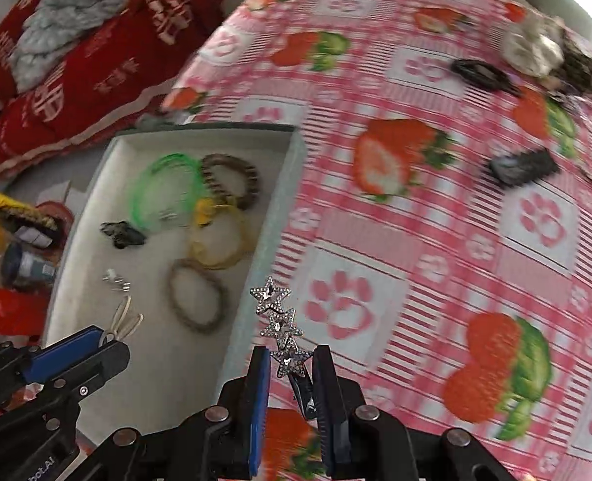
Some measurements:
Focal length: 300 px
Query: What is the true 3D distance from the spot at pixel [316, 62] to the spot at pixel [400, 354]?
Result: A string stretched from the spot at pixel [316, 62] to the spot at pixel [400, 354] would measure 11.1 in.
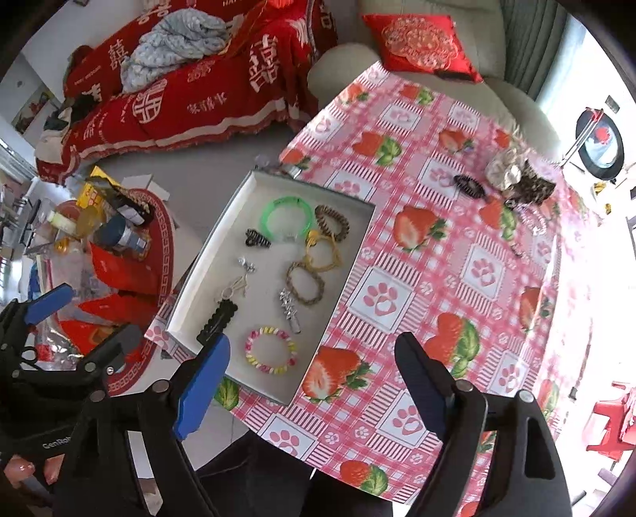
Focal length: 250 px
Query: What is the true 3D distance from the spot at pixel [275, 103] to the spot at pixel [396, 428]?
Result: A string stretched from the spot at pixel [275, 103] to the spot at pixel [396, 428] would measure 43.8 in.
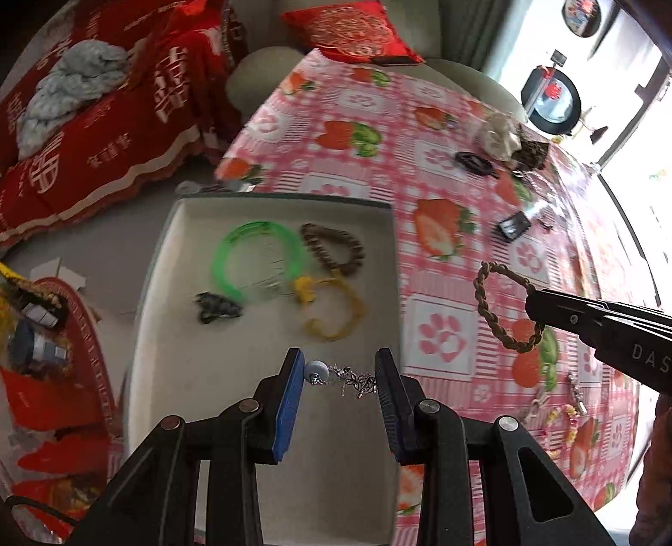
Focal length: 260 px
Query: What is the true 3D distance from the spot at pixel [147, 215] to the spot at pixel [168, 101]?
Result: A string stretched from the spot at pixel [147, 215] to the spot at pixel [168, 101] would measure 18.8 in.
